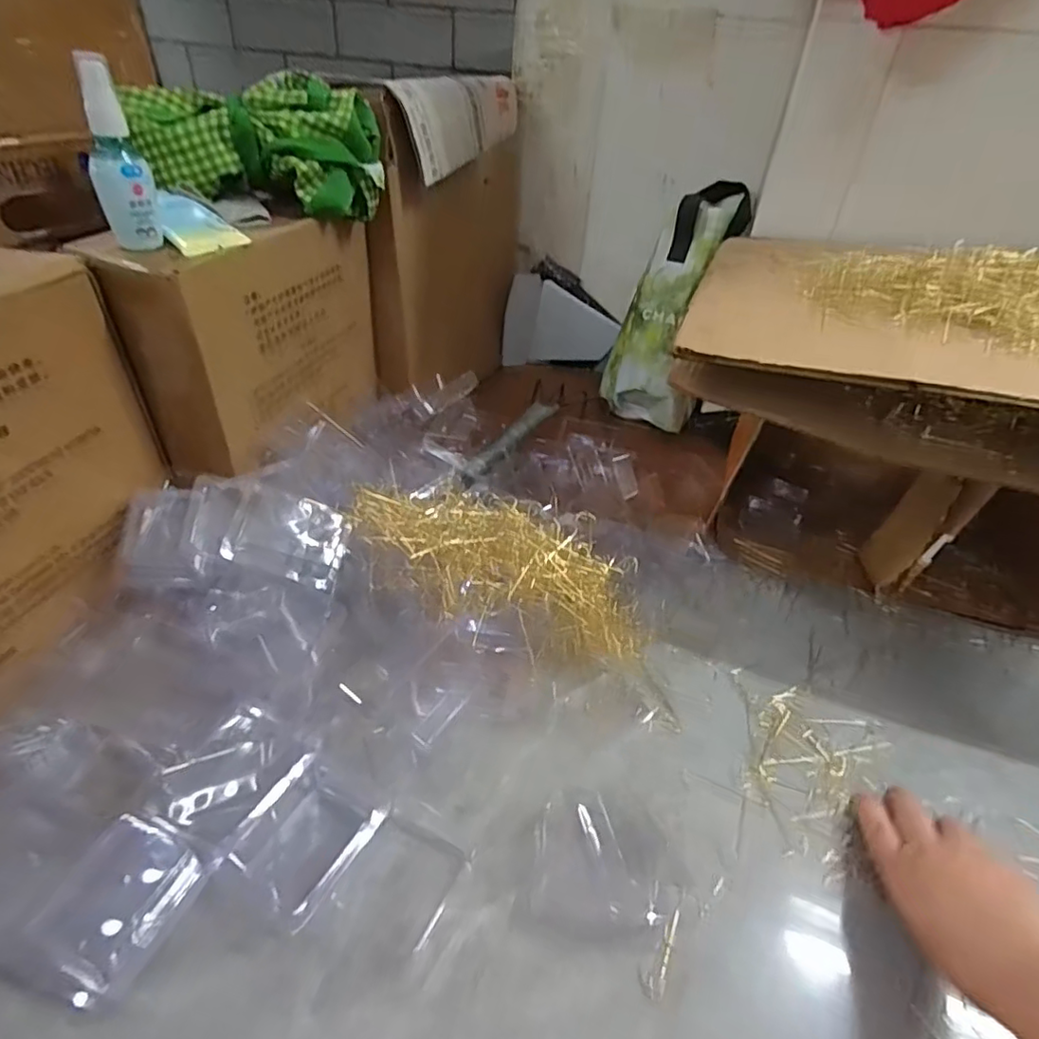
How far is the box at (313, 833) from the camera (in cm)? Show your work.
Edges: (356, 798), (260, 915)
Real size ≈ 9.8 cm
Size in the image = √((356 − 260)² + (915 − 798)²) = 151 px
Focal length ≈ 600 px
Distance from the camera = focal length × real size ÷ size in the image = 600 × 9.8 ÷ 151 = 38.9 cm
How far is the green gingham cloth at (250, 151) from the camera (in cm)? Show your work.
Edges: (130, 137), (381, 148)
Real size ≈ 23.3 cm
Size in the image = √((381 − 130)² + (148 − 137)²) = 251 px
Distance from the camera = focal length × real size ÷ size in the image = 600 × 23.3 ÷ 251 = 55.7 cm
